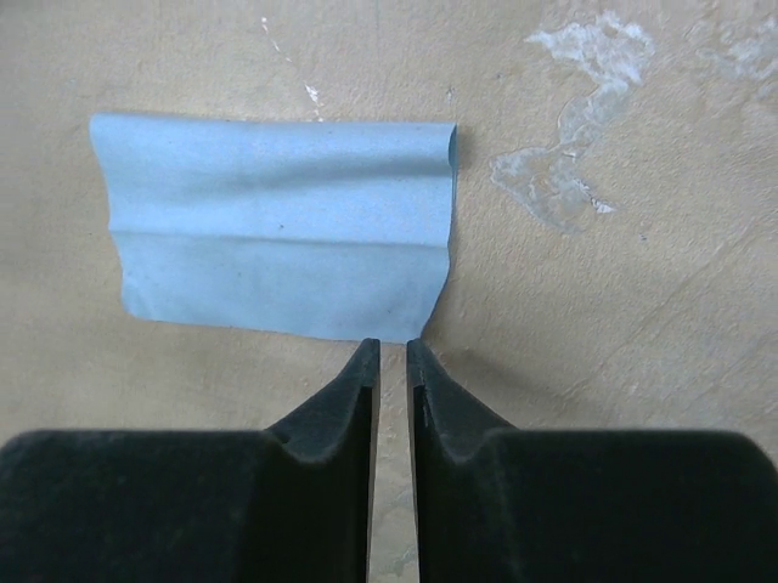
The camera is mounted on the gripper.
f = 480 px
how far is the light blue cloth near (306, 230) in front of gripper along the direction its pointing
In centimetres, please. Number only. 4.3
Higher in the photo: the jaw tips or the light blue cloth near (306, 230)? the light blue cloth near (306, 230)
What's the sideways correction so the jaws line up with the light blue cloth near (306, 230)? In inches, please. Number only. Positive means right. -1.2
